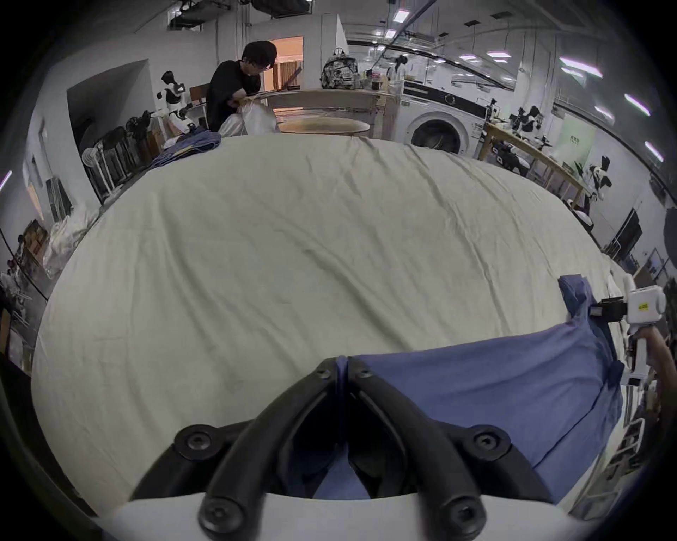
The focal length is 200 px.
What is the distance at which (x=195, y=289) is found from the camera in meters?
0.203

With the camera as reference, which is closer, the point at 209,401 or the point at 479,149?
the point at 209,401

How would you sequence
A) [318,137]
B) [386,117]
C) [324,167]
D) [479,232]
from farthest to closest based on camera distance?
[386,117] → [318,137] → [324,167] → [479,232]

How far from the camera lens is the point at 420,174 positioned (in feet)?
1.434

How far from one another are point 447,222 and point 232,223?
1.183ft

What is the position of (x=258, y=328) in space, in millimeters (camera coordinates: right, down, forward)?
(-80, 58, 185)

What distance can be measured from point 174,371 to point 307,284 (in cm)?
17.8

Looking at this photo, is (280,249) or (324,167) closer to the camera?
(280,249)

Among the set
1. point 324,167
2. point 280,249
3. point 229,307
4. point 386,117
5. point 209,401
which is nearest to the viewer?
point 209,401

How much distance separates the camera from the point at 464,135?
37.91 inches

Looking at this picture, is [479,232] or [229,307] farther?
[479,232]

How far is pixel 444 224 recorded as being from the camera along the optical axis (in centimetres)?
31.4

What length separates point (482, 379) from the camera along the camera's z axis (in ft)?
0.484

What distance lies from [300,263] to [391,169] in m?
0.358

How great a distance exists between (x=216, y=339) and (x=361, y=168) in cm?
43.8

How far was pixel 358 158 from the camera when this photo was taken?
18.51 inches

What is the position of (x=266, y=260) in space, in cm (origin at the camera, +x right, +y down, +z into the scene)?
(-9.0, -1.3, 23.8)

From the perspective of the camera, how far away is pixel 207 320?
18.3 centimetres

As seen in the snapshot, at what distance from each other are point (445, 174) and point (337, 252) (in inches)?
17.12

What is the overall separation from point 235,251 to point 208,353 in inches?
5.31

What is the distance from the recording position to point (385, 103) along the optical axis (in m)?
0.998

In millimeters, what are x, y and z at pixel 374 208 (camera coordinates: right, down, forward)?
(61, -106, 324)

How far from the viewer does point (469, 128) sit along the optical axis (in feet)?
2.984
